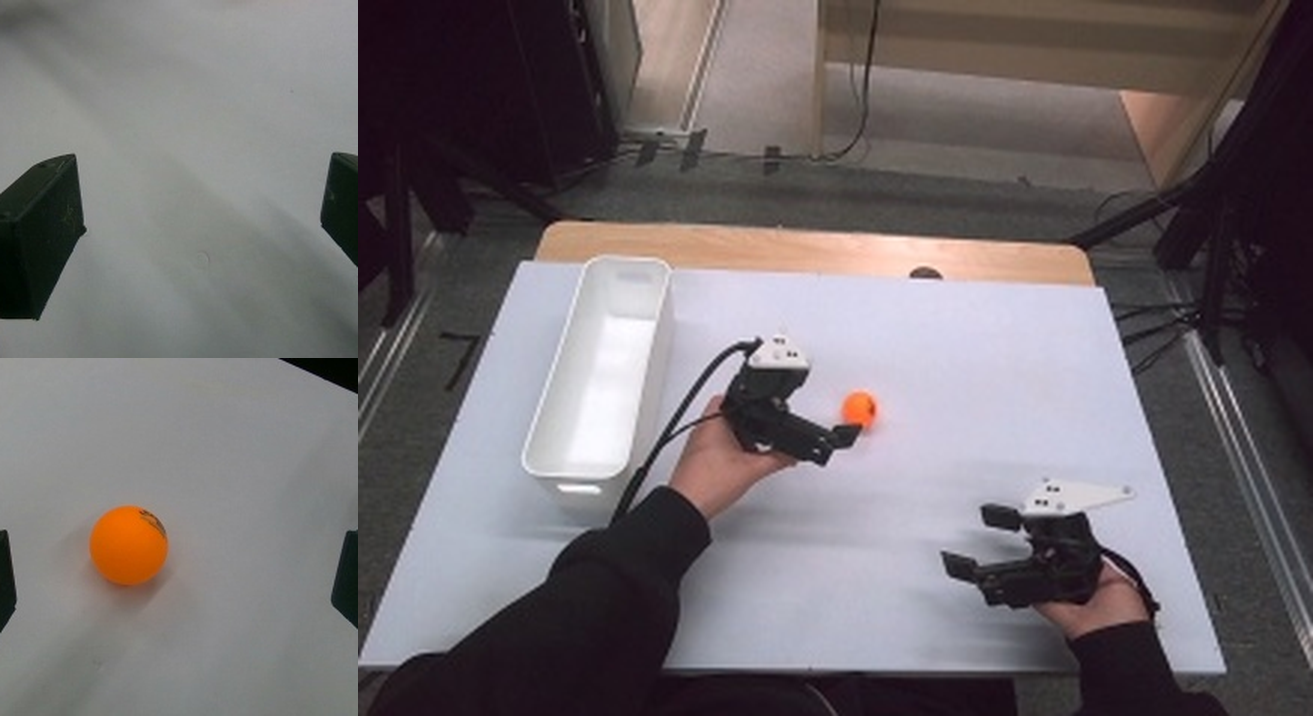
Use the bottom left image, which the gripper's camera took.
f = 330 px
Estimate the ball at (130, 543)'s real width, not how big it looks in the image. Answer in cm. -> Around 3.8 centimetres.
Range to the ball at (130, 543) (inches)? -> Around 6.0 inches.
